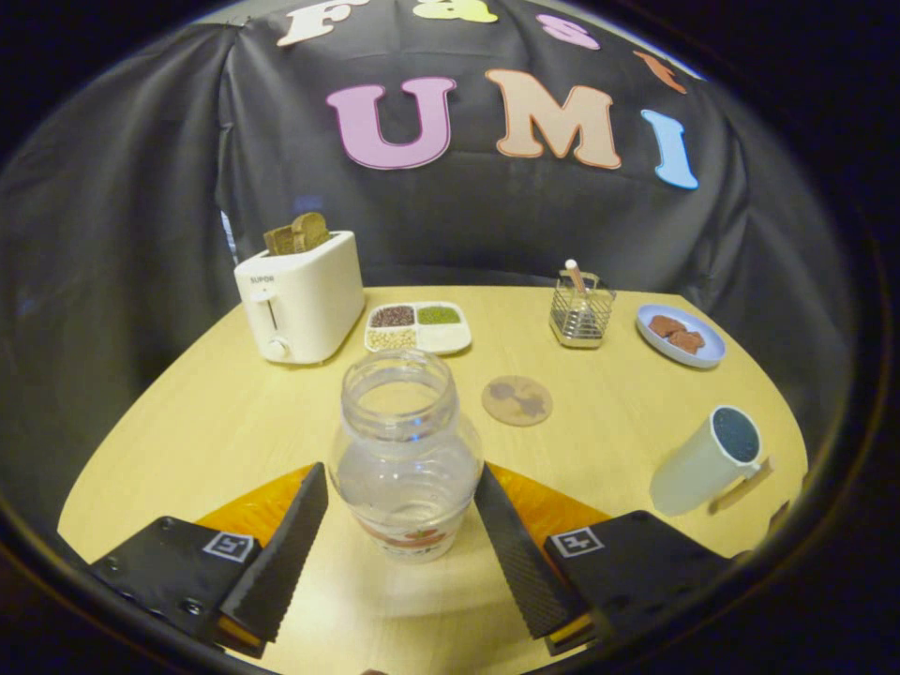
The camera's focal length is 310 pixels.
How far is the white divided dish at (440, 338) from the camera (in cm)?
44.1
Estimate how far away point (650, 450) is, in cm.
24.1
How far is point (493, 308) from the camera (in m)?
0.501
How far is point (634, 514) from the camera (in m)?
0.067
